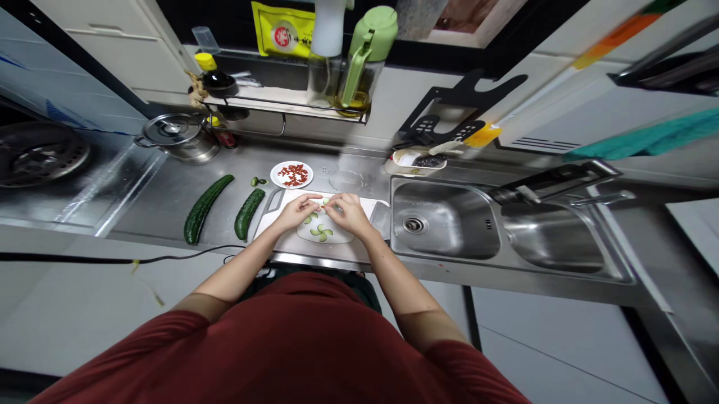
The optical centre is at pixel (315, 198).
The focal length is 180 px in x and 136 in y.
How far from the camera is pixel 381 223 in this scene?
546 millimetres

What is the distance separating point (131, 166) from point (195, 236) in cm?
43.6

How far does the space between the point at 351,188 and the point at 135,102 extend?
2.465 feet

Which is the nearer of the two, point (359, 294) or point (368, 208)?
point (359, 294)

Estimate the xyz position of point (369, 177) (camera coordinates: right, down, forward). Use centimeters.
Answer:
(19.5, -10.1, 64.9)

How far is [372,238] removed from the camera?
36.3 centimetres

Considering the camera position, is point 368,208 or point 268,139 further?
point 268,139

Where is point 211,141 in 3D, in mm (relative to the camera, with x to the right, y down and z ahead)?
(-361, -260, 614)

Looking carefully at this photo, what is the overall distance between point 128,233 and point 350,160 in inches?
29.67

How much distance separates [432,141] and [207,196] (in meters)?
0.685

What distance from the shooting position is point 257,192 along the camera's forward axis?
56.4 centimetres

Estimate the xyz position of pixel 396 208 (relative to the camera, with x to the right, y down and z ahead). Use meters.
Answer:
(0.353, 0.059, 0.785)

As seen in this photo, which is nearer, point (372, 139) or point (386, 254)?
point (386, 254)

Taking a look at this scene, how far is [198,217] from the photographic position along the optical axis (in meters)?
0.524

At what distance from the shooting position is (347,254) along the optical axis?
1.687ft

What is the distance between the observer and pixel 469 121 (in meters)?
0.470

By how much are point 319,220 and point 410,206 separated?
1.633 ft

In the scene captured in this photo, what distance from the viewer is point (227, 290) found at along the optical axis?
31.8cm

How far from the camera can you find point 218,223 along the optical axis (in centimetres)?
55.4

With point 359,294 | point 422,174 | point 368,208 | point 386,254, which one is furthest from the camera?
point 422,174

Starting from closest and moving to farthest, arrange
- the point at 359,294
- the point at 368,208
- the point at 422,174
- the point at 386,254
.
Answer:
the point at 386,254, the point at 359,294, the point at 368,208, the point at 422,174

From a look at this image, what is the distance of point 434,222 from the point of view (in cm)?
78.1

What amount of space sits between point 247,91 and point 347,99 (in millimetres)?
253
